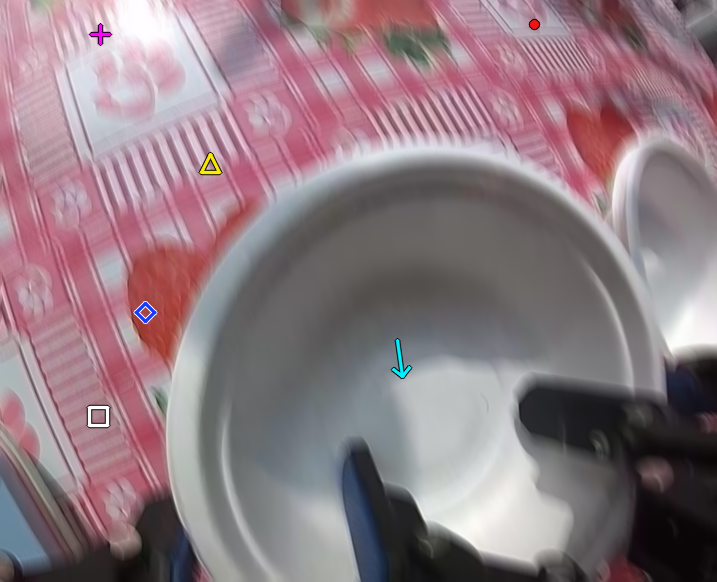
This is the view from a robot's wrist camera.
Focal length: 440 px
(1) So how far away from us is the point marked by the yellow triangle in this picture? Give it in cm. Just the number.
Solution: 20.3
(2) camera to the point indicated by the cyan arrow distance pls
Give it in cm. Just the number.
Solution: 14.6
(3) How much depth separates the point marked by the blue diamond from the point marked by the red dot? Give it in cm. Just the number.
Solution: 10.5
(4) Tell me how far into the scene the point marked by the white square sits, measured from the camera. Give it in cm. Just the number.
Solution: 17.0
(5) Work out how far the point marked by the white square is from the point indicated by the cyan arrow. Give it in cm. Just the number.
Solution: 14.0
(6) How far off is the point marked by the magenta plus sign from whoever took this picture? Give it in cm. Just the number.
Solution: 19.8
